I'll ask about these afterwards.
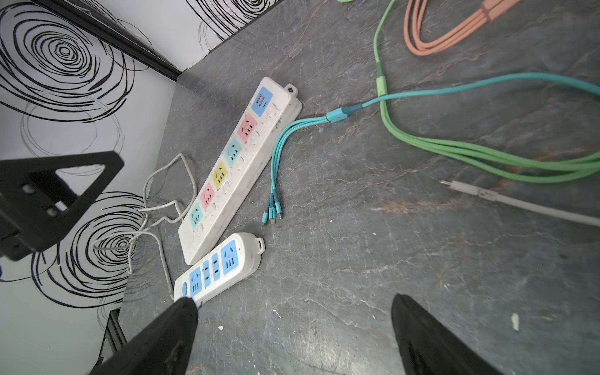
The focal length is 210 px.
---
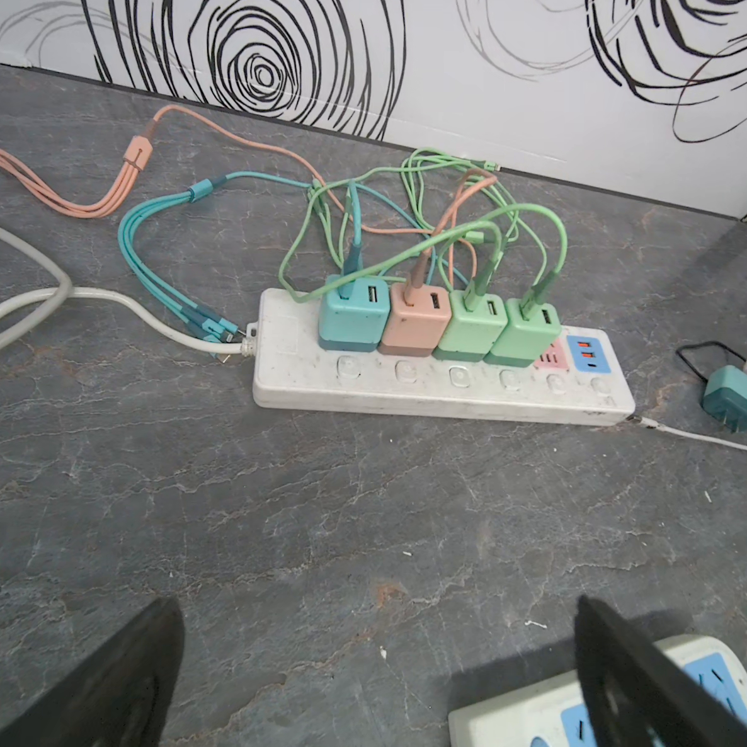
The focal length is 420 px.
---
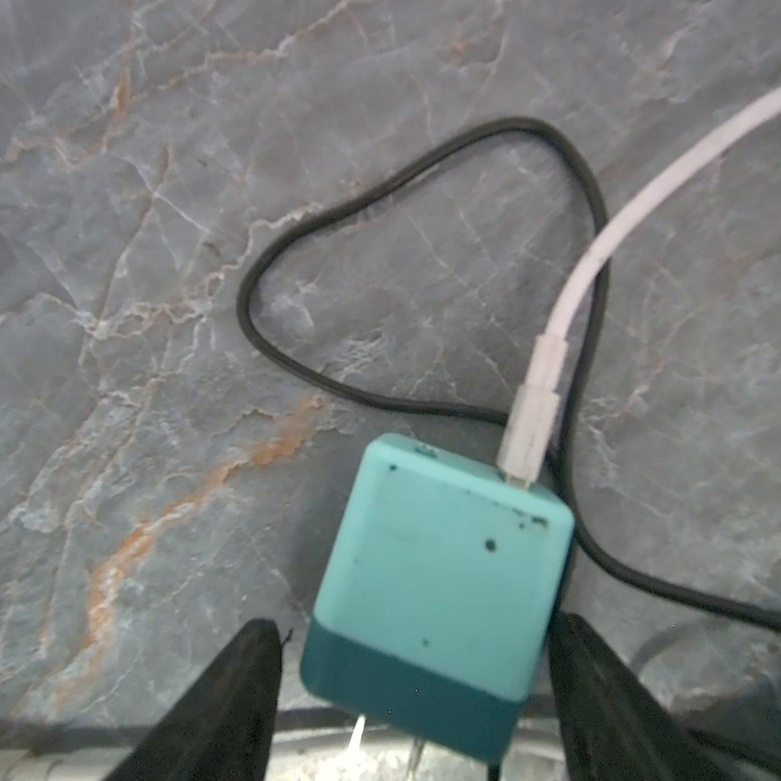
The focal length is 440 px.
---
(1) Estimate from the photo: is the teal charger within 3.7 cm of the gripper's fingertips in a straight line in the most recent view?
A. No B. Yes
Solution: B
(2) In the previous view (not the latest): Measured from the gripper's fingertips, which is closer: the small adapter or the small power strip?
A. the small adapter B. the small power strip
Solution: A
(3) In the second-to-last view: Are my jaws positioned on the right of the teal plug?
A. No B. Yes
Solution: A
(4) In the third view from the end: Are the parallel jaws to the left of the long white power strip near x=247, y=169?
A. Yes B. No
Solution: B
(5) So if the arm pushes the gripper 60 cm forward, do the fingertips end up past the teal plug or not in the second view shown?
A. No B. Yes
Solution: B
